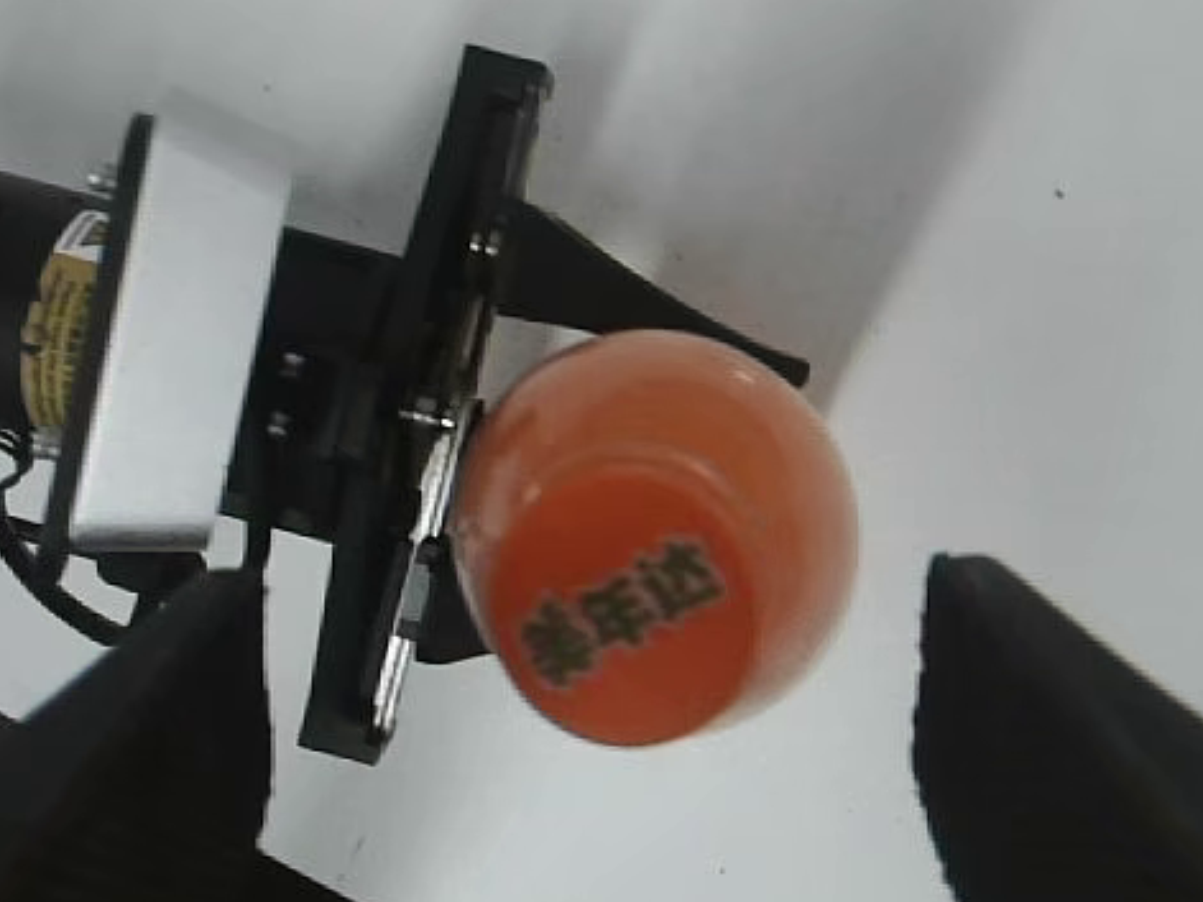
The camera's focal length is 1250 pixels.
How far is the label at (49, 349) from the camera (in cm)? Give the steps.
Physical size ≈ 4.7 cm
Endpoints: (31, 424), (83, 213)
Size in pixels = √((83 - 31)² + (424 - 213)²) = 217 px
Distance = focal length · physical size / size in pixels = 1250 · 4.7 / 217 = 27.1 cm
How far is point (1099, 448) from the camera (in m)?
0.344
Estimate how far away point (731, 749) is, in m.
0.360
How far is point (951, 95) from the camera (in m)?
0.342
